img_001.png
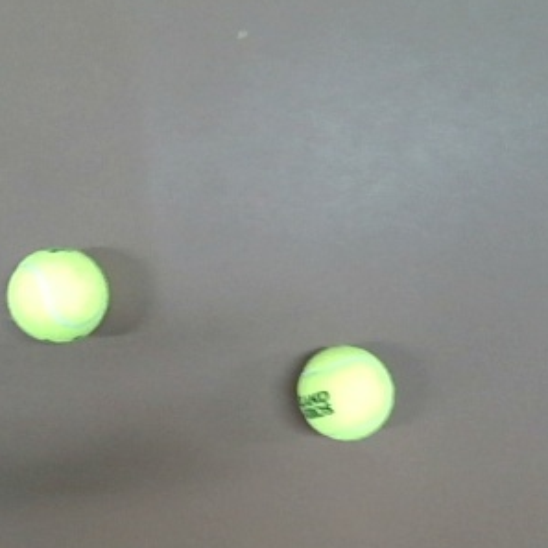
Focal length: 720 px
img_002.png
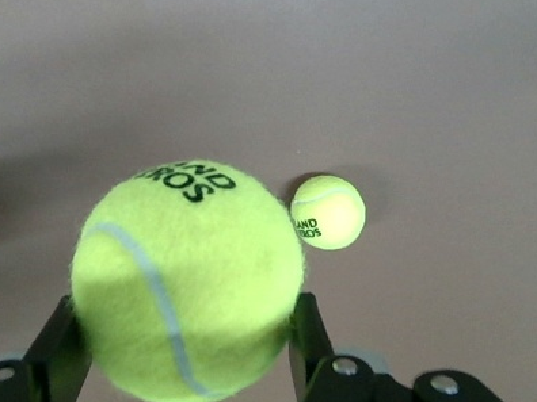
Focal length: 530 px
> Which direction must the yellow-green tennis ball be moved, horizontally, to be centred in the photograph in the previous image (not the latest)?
Right.
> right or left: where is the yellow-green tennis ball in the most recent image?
Left.
